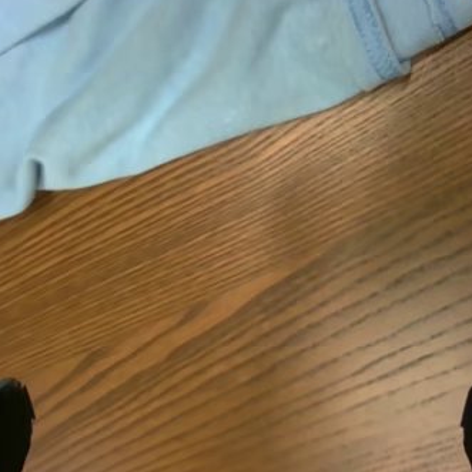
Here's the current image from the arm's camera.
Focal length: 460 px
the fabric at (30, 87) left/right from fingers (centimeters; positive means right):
-11.1
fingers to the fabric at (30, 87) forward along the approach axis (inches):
6.8
